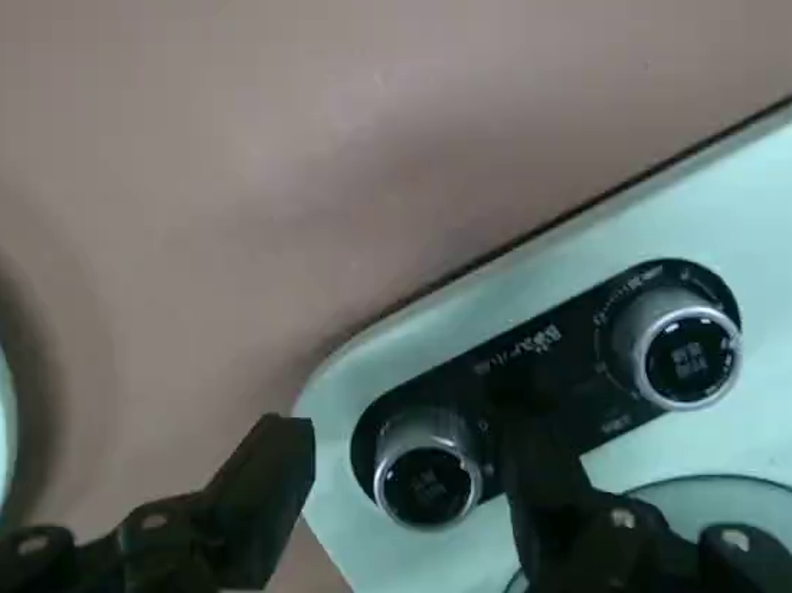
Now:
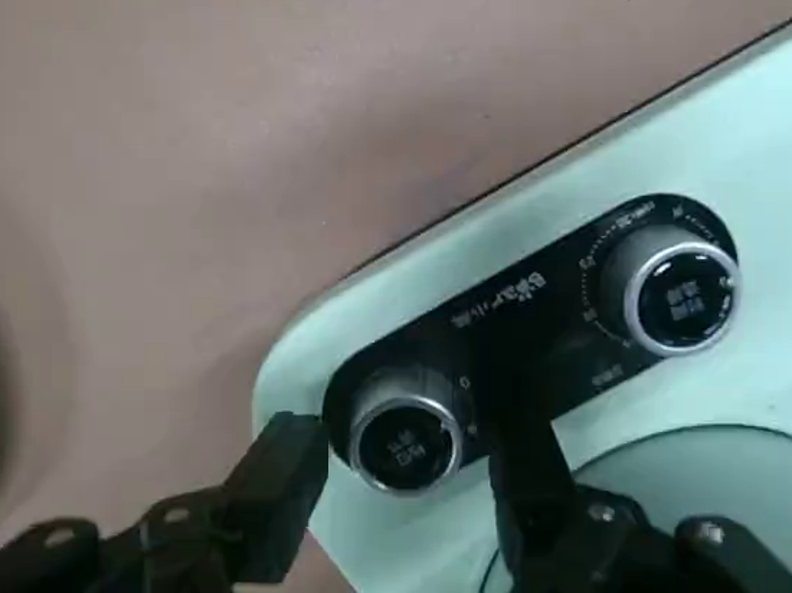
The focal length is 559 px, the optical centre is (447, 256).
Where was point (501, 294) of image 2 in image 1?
[520, 345]
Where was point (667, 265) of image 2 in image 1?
[674, 326]
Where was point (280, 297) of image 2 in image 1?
[309, 333]
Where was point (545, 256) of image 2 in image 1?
[561, 312]
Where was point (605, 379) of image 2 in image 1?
[614, 427]
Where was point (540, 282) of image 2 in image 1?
[556, 336]
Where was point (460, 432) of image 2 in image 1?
[478, 471]
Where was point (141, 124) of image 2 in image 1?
[190, 170]
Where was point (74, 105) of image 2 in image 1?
[130, 152]
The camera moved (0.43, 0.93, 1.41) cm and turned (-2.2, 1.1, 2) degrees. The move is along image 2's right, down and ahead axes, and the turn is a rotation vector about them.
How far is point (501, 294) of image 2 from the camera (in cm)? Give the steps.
Match in image 1: (520, 345)
Lens distortion: small
With the camera's turn undone = (520, 345) rotated by (2.2, -1.1, -2) degrees = (511, 321)
Disparity in y = 321 − 294 = 27 px
Pixels from centre = 321 − 256 = 65 px
Depth = (focal length × move down − pixels from centre × move ahead) / disparity = (559 × 0.93 − 65 × 1.41) / 27 = (519.87 − 91.65) / 27 = 428.22 / 27 = 15.9 cm
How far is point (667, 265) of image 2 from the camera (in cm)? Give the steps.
Match in image 1: (674, 326)
Lens distortion: small
With the camera's turn undone = (674, 326) rotated by (2.2, -1.1, -2) degrees = (663, 296)
Disparity in y = 296 − 265 = 31 px
Pixels from centre = 296 − 256 = 40 px
Depth = (focal length × move down − pixels from centre × move ahead) / disparity = (559 × 0.93 − 40 × 1.41) / 31 = (519.87 − 56.4) / 31 = 463.47 / 31 = 15.0 cm
